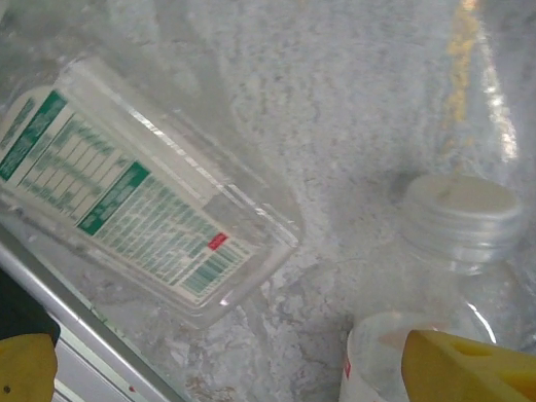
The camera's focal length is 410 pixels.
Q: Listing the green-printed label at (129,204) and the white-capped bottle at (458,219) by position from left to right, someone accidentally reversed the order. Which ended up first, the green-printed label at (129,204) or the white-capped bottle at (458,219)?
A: The white-capped bottle
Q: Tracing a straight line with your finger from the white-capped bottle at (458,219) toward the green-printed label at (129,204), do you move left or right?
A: Left
